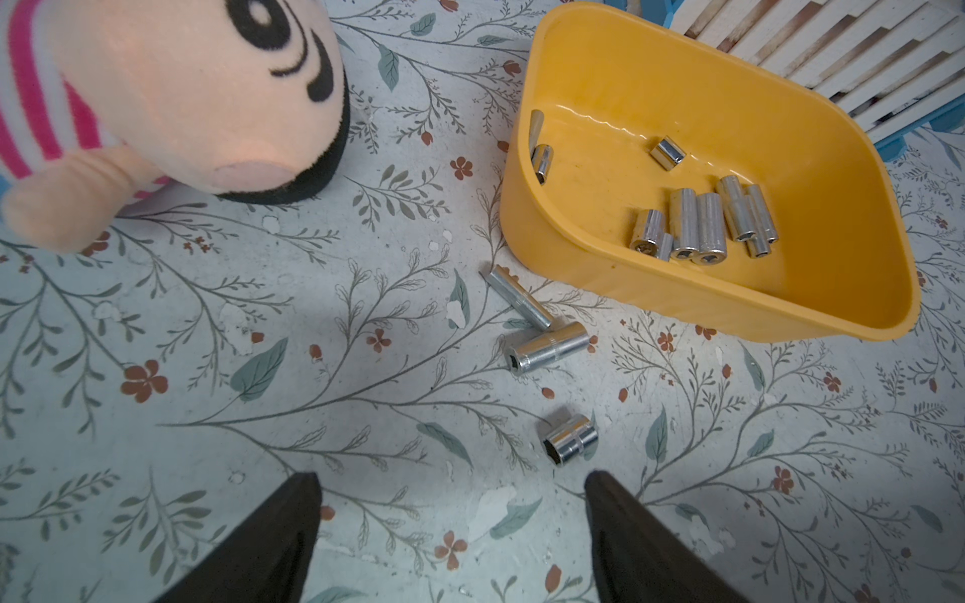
planar gripper move to the yellow storage box at (x=624, y=84) ... Right: 118 mm / up: 107 mm
forward gap from the gripper tips along the tool axis to the yellow storage box at (x=624, y=84) ... 215 mm
the plush doll at (x=212, y=86) axial distance ahead of gripper ... 73 mm
